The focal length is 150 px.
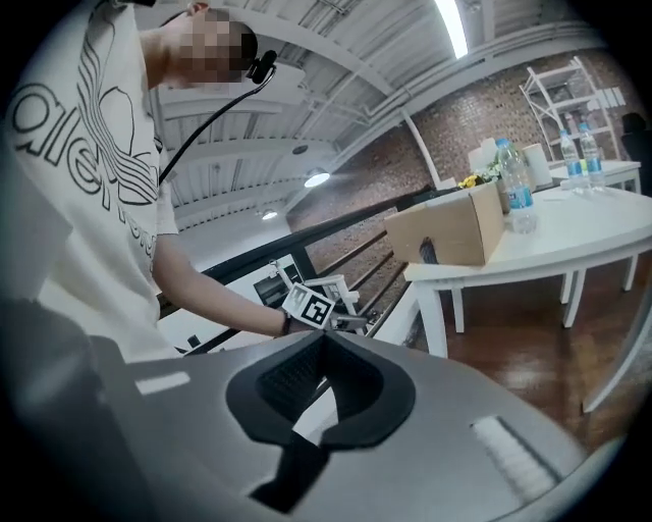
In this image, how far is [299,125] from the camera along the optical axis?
2.115 m

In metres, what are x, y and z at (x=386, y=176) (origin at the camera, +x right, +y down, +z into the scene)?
(1.175, -1.604, 2.721)

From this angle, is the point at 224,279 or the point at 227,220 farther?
the point at 227,220

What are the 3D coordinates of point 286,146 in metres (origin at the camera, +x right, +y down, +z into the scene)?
(-0.710, -1.983, 2.333)

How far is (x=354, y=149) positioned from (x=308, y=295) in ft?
11.518

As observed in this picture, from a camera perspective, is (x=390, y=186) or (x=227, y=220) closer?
(x=390, y=186)

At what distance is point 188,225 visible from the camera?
3.315 m

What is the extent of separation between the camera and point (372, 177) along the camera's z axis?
291.6cm

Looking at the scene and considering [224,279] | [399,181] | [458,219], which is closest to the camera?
[458,219]

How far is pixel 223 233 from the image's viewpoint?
13.101 ft

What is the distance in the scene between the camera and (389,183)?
2.735m

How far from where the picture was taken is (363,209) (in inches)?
38.63

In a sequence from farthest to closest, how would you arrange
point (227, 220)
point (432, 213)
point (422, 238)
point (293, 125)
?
point (227, 220) → point (293, 125) → point (422, 238) → point (432, 213)

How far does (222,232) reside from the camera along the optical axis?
396.9 cm

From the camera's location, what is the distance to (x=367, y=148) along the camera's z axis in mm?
2713

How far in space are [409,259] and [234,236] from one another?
4878 millimetres

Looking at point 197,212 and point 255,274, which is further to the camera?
point 255,274

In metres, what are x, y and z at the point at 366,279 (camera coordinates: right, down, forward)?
(0.239, 0.131, 0.914)

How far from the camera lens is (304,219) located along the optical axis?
4784 millimetres

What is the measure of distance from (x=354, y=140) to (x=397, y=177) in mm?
1259

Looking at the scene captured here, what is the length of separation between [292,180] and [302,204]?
2.557ft

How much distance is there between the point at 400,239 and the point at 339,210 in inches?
140.71

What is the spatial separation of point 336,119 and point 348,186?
1.424m
